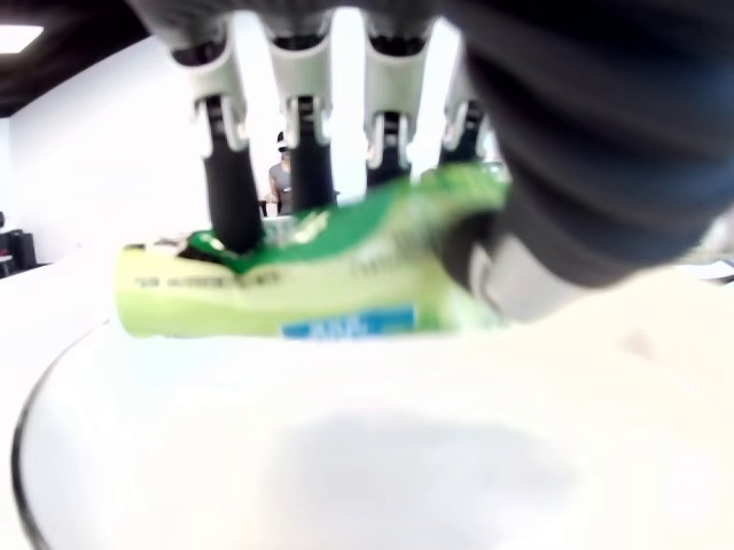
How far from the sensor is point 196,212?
3.654m

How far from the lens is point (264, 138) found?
360.8cm

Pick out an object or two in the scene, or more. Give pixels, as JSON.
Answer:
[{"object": "toothpaste", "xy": [311, 269]}]
